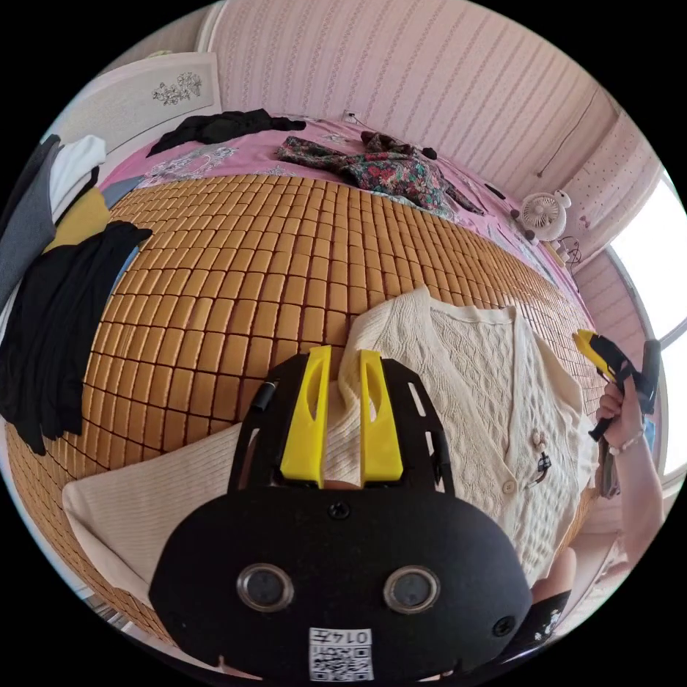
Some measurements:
Prompt: Which of these two is further from the camera: the spot at pixel column 202, row 432, the spot at pixel column 311, row 245?
Response: The spot at pixel column 311, row 245.

Prompt: Compare the depth of the spot at pixel column 405, row 223 and the spot at pixel column 483, row 474. Which is farther?
Response: The spot at pixel column 405, row 223.

Prompt: For this image, determine the depth of the spot at pixel column 368, row 218.
Response: 384 mm.

Prompt: The spot at pixel column 314, row 171 further away than the spot at pixel column 271, row 204? True or false?
Response: True.

Prompt: Give the 3D distance separating the spot at pixel column 368, row 218 and the spot at pixel column 202, row 432.
Response: 457 mm.

Prompt: Find the real distance, not the image one, between the spot at pixel column 483, row 474 and the spot at pixel column 314, row 171.
Response: 721 mm.

